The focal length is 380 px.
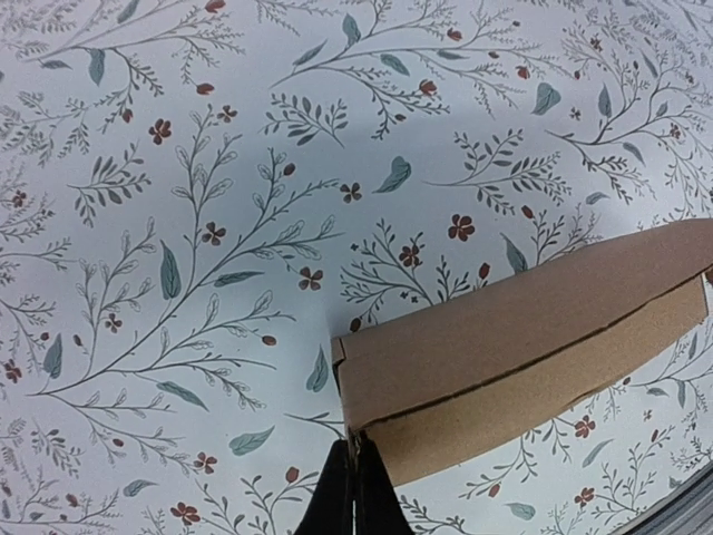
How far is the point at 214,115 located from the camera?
0.704 feet

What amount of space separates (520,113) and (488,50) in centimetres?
5.2

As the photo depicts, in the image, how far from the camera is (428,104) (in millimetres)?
224

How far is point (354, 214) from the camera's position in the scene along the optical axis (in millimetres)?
216

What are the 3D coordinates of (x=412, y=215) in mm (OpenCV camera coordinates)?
(35, -27, 218)

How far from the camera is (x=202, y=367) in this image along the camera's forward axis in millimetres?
204

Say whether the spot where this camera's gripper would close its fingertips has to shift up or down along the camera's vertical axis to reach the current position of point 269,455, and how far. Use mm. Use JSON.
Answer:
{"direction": "down", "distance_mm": 63}

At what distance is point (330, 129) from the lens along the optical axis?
0.717ft

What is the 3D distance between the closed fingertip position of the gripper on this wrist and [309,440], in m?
0.127

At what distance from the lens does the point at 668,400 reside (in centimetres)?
22.3

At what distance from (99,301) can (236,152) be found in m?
0.128

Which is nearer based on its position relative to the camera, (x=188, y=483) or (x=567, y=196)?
(x=188, y=483)

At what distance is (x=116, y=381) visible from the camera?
7.84 inches

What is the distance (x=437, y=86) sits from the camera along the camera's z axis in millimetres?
225

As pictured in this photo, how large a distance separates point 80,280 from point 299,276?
146mm

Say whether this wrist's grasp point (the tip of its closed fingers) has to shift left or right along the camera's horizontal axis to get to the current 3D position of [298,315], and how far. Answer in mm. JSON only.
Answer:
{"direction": "left", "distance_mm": 31}

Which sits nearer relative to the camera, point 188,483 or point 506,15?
point 188,483

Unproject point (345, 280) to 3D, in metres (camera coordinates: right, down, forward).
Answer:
(-0.004, 0.011, 0.213)

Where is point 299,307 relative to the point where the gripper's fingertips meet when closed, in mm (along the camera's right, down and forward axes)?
(-31, -27, 118)

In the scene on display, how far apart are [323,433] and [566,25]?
13.99 inches

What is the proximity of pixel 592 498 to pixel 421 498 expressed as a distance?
145 mm

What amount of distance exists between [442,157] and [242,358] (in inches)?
6.61

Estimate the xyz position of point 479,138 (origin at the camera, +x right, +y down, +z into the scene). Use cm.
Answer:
(8.1, -7.8, 22.5)

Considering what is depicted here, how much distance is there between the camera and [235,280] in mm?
209
